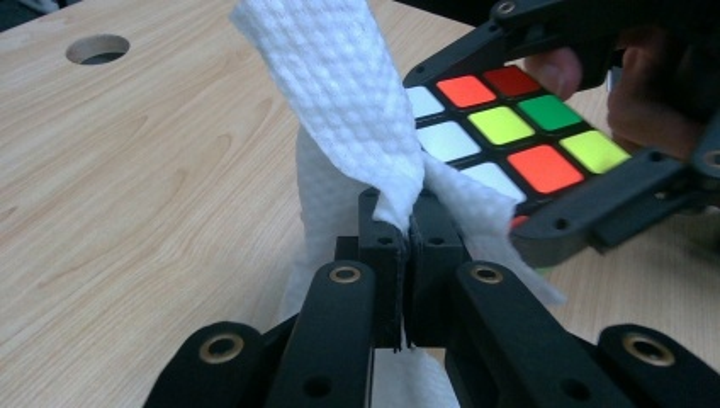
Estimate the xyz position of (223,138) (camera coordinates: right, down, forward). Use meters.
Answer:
(-0.098, -0.047, 0.265)

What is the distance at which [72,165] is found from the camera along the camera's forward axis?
0.240 meters

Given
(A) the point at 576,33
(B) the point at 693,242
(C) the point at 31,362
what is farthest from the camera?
(B) the point at 693,242

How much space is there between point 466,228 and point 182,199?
0.645 feet

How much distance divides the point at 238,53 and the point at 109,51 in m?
0.124

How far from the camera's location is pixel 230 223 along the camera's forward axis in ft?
0.727

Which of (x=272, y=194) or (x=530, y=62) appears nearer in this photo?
(x=530, y=62)

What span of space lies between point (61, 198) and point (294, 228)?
0.144 metres

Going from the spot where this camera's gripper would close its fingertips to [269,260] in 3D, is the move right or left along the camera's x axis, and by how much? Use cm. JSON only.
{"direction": "left", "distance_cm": 6.1}

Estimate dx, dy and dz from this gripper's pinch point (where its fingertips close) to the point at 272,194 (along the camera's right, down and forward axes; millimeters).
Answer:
(-66, -14, 123)

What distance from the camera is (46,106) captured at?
272 mm

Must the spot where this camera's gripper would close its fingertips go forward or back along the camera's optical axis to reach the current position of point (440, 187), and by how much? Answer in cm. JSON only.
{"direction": "back", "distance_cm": 2.4}

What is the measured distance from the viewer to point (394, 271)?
77mm

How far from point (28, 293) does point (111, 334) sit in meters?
0.052

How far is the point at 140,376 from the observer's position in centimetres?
16.8

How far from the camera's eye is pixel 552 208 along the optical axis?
3.45 inches

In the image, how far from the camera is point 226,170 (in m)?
0.247

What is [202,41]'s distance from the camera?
338 millimetres

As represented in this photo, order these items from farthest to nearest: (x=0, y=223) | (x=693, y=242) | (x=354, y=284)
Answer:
(x=693, y=242), (x=0, y=223), (x=354, y=284)

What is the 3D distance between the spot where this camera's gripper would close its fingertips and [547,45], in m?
0.086

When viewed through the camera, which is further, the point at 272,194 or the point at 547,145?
the point at 272,194

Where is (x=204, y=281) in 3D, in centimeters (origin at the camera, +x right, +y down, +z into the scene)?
(-8.4, 4.1, 19.8)

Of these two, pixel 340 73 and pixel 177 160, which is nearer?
pixel 340 73

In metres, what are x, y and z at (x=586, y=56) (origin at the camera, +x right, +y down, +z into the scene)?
(0.085, -0.055, 0.137)

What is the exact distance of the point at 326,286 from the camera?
68 mm

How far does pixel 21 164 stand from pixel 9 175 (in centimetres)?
1.0

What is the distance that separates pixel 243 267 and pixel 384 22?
0.992ft
